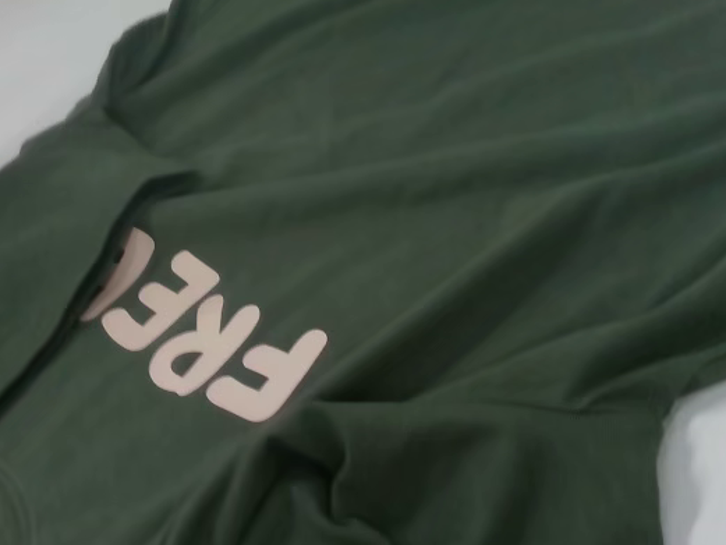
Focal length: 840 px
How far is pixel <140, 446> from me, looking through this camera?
32.8 centimeters
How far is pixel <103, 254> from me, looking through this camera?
40.3 centimeters
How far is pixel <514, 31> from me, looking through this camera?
45.7 centimeters
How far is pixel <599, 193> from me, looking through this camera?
34.9 centimeters
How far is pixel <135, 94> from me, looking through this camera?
51.6 centimeters
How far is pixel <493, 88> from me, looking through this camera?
42.6 centimeters
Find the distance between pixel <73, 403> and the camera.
35.8 centimeters
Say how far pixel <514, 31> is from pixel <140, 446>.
28.8 centimeters
